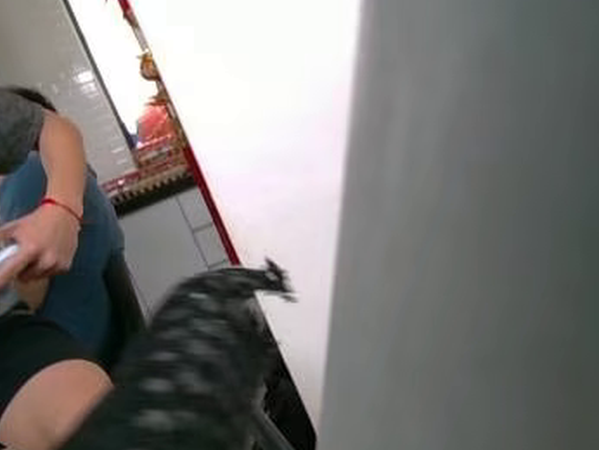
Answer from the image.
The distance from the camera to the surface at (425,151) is 51 millimeters.
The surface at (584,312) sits 47 millimeters from the camera.
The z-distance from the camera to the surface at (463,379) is 52 millimeters.
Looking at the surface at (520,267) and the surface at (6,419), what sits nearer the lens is the surface at (520,267).
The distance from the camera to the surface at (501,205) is 48 millimeters.
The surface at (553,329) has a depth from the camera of 48 millimeters.
